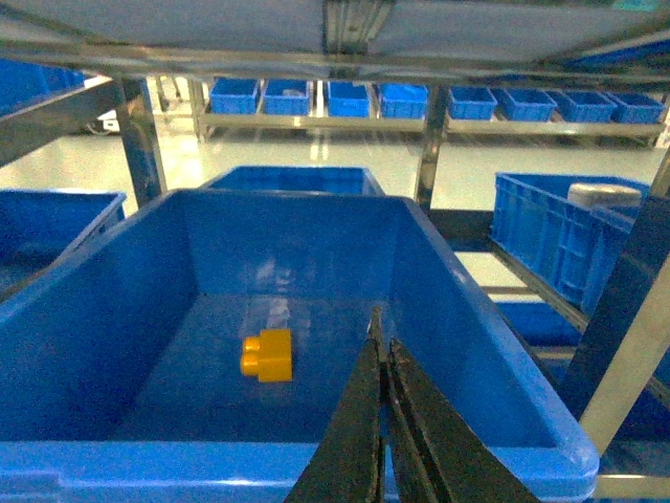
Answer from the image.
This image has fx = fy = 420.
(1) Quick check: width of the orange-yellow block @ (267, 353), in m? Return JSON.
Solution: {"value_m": 0.059}
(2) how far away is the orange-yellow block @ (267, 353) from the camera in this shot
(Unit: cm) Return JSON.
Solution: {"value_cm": 48.6}
